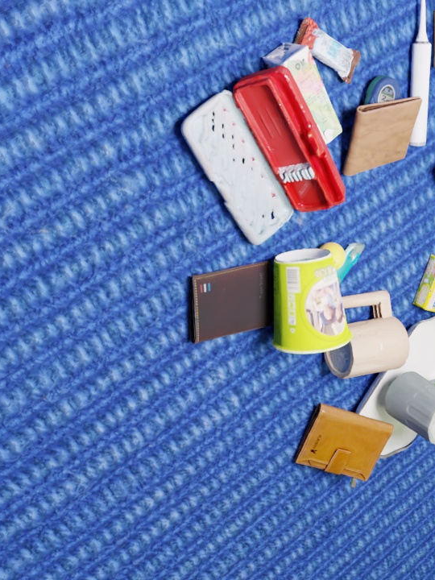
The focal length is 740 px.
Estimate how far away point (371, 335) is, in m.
1.070
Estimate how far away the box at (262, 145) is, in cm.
91.3
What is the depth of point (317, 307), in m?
0.945
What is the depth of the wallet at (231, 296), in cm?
98.0
